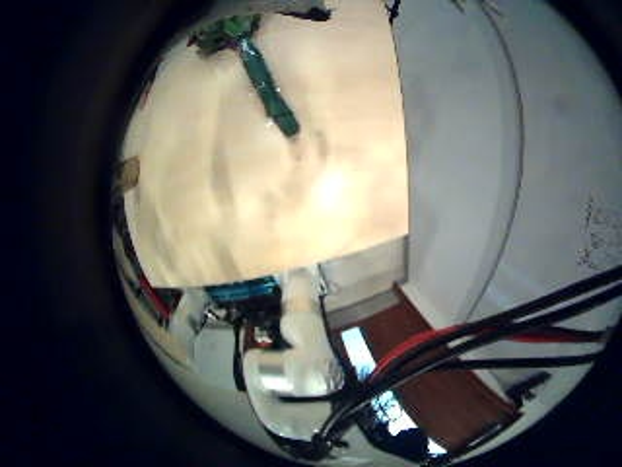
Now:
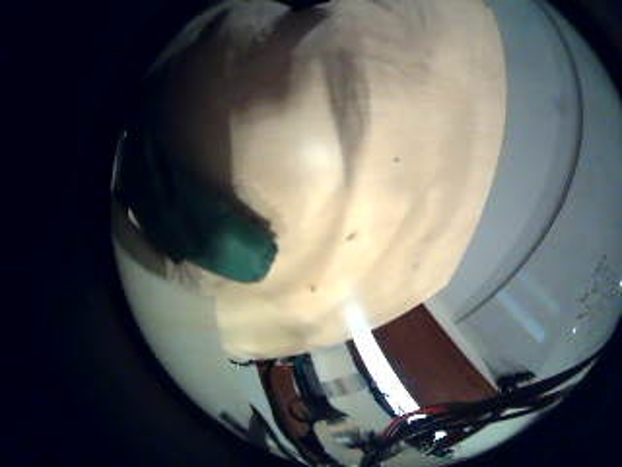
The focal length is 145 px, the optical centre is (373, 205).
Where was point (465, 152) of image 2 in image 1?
[364, 116]
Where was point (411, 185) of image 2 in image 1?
[339, 124]
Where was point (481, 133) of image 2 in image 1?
[373, 109]
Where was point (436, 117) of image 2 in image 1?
[346, 104]
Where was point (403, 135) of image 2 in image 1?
[334, 109]
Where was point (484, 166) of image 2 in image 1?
[384, 124]
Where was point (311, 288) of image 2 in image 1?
[300, 160]
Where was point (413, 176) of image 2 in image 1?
[339, 121]
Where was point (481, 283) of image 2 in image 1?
[468, 278]
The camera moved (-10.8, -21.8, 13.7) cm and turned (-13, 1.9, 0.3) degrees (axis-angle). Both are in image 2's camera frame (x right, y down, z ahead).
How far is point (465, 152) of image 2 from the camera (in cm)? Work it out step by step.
In image 1: (364, 116)
Lens distortion: too large to triangulate
Estimated depth ≈ 10.7 cm
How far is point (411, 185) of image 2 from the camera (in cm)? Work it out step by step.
In image 1: (339, 124)
Lens distortion: too large to triangulate
Estimated depth ≈ 9.6 cm
